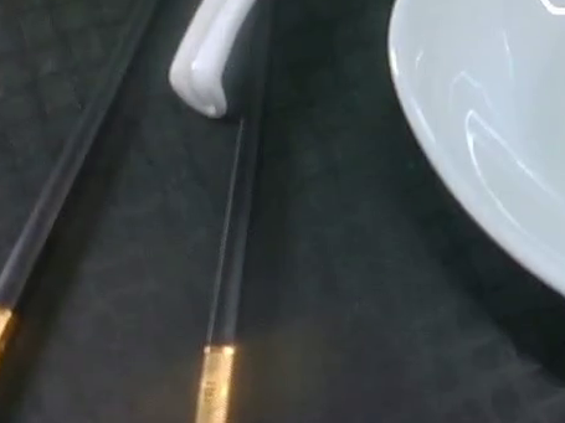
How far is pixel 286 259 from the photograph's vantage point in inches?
11.32

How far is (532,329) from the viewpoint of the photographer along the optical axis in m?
0.271

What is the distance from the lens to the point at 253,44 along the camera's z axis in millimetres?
315

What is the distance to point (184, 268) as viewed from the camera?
0.291 m

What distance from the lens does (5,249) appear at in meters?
0.299

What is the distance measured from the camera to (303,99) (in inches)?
12.03

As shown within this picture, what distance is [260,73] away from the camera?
0.311 meters

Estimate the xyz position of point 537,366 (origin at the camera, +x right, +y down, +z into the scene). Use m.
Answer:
(0.060, 0.038, 0.267)

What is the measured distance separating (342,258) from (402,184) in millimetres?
25

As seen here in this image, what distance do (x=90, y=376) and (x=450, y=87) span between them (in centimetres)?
10.9

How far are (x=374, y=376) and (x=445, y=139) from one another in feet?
0.194

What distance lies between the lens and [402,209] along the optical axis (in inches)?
11.38

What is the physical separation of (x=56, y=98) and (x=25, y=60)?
0.015 meters

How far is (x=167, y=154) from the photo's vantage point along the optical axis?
304mm

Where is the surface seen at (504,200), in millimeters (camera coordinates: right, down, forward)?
(52, -2, 265)

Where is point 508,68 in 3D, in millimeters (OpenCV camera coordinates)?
(58, -37, 286)

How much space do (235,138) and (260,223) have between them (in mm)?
26

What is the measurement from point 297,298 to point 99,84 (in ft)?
0.268
